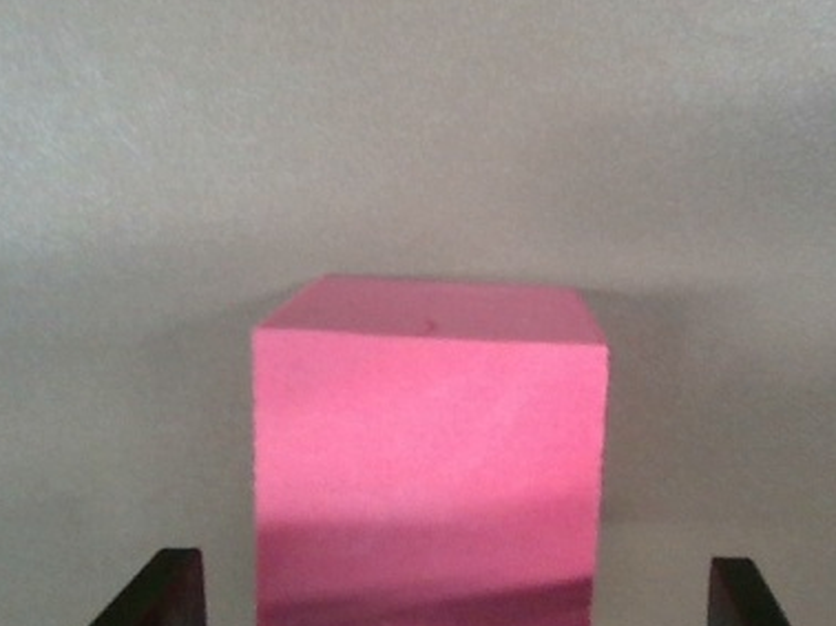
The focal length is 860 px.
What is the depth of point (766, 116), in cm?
19.5
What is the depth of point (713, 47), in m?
0.192
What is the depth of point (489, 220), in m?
0.198
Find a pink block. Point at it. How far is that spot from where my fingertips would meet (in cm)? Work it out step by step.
Where the fingertips would meet: pixel (457, 599), depth ≈ 16.4 cm
Pink block: pixel (427, 414), depth ≈ 14.4 cm
Forward = object depth - fingertip depth = 14.4 - 16.4 = -2.0 cm
Right of the fingertips ≈ -0.4 cm
Down from the fingertips ≈ -3.9 cm
Distance = √(forward² + right² + down²) = √((-2.0)² + (-0.4)² + (-3.9)²) = 4.4 cm
